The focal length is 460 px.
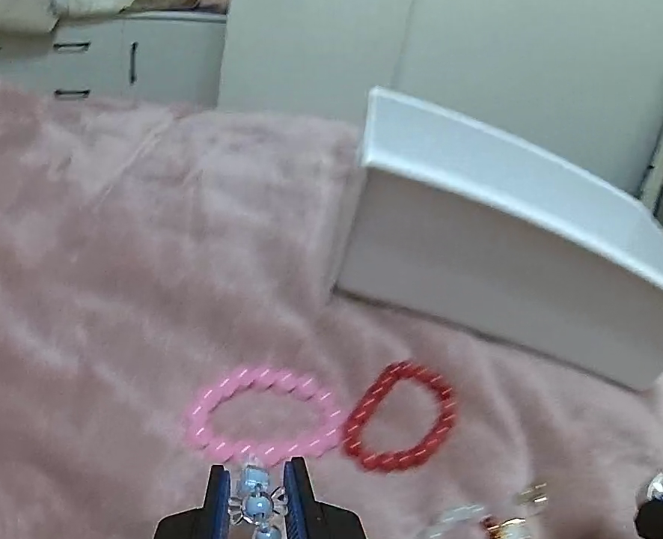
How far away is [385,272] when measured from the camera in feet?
0.94

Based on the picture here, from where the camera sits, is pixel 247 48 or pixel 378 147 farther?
pixel 247 48

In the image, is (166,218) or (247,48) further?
(247,48)

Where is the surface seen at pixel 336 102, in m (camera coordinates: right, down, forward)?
(0.023, -0.394, 1.036)

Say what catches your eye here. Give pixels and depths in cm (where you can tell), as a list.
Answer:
- red bracelet [402, 418]
- small gold earring [533, 497]: 21.6 cm
- pink bracelet [263, 420]
- multicoloured bead bracelet [261, 508]

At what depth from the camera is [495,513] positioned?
0.20m

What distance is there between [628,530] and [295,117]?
53.3 centimetres

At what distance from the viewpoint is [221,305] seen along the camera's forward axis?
10.53 inches

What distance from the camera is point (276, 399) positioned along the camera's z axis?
0.758 feet

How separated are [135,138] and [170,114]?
0.353ft

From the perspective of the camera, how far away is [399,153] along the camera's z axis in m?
0.40

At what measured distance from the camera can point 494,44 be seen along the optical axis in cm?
104.1

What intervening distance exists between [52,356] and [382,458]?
180mm

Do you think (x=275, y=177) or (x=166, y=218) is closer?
(x=166, y=218)

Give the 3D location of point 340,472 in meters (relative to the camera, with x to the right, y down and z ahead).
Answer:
(0.006, 0.098, 0.208)

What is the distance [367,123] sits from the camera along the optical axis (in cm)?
29.3

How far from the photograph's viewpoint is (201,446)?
194mm

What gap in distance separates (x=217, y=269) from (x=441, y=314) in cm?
14.9
